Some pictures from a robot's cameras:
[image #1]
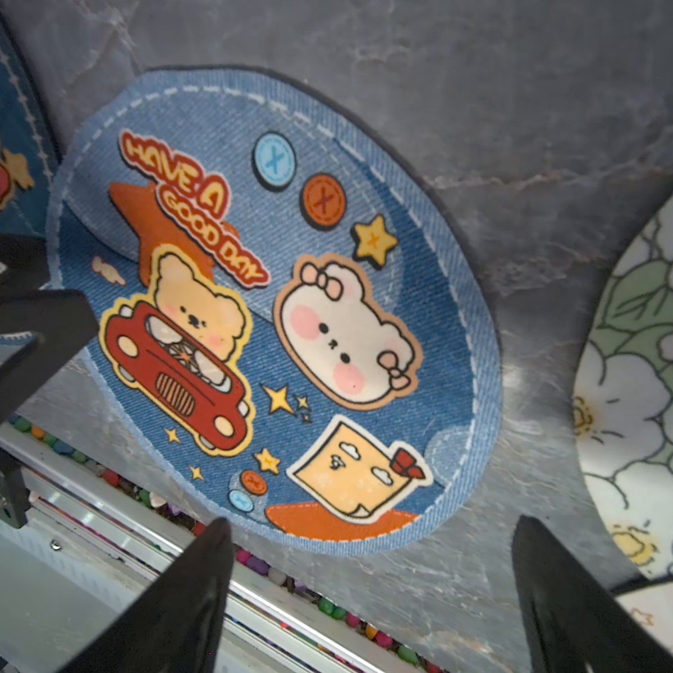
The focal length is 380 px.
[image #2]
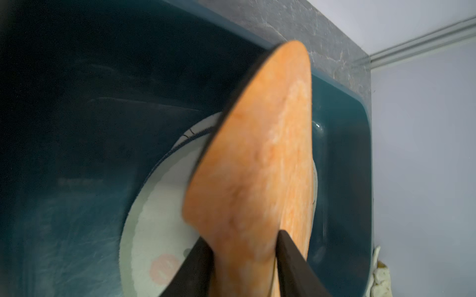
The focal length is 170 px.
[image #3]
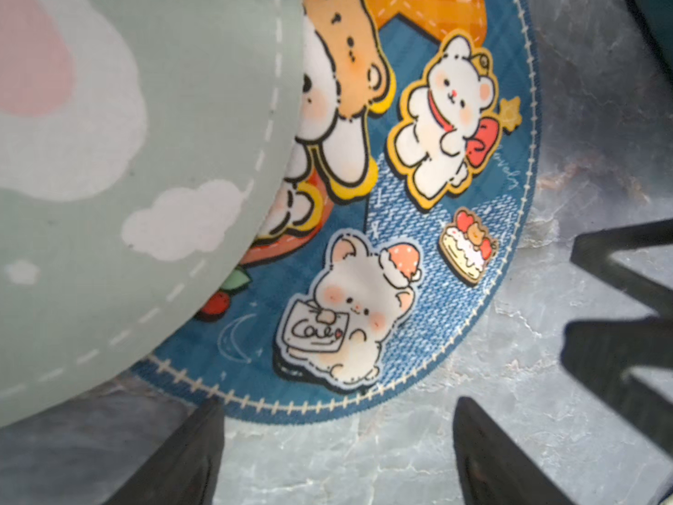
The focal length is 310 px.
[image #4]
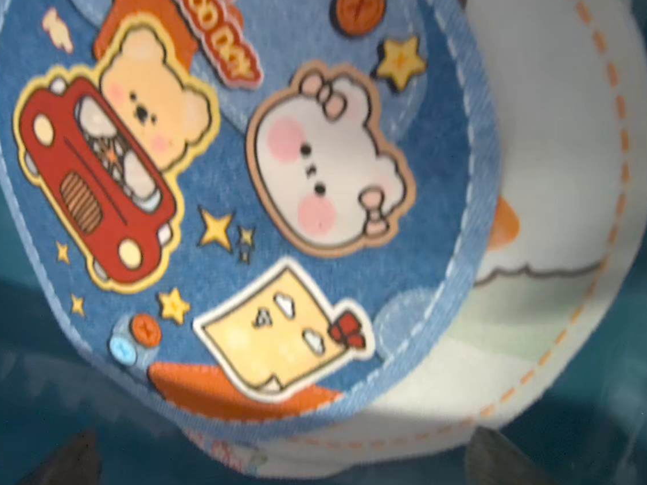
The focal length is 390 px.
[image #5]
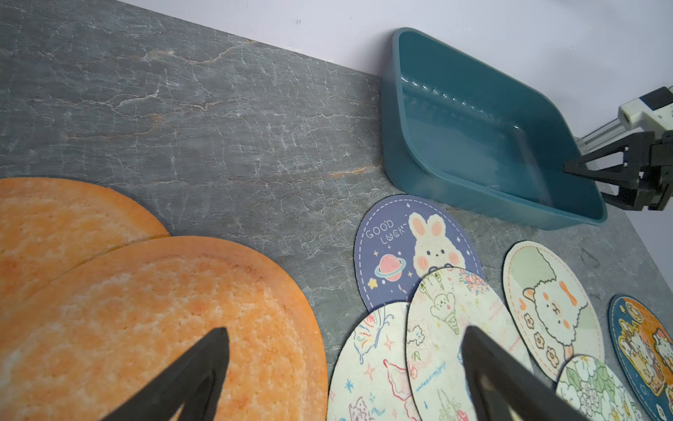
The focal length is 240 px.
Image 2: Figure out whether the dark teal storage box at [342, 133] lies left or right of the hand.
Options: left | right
right

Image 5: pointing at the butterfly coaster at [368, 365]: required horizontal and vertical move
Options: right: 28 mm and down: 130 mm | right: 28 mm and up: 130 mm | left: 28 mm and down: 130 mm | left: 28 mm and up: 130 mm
right: 28 mm and down: 130 mm

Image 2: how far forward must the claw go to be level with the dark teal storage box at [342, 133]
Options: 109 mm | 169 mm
169 mm

